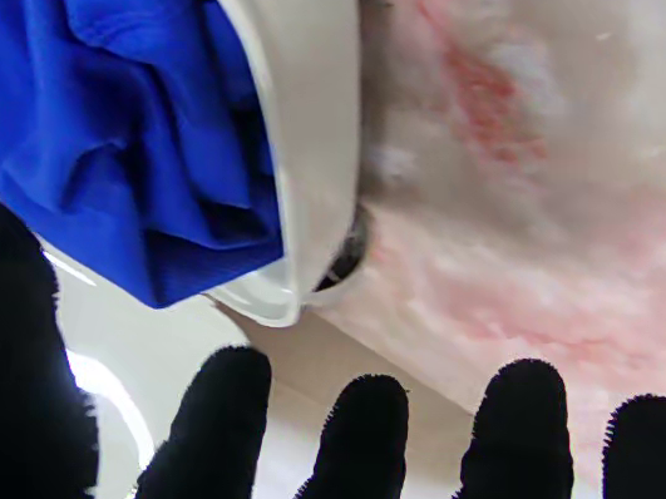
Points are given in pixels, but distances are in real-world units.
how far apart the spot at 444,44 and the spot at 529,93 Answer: about 29 millimeters
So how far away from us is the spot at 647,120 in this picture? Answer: about 202 millimeters
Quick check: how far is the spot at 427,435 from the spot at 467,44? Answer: about 279 millimeters
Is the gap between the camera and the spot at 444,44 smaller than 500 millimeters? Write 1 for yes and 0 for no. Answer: 1
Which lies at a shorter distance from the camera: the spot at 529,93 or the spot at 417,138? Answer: the spot at 529,93
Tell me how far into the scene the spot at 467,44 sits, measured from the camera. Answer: about 214 millimeters
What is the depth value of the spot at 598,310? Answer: about 284 millimeters
